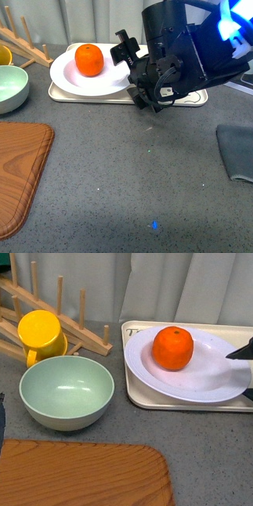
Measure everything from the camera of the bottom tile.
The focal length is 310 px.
| the wooden board at (81, 490) left/right of gripper | Left |
| tool tip to the wooden board at (81, 490) along axis | 0.16 m |
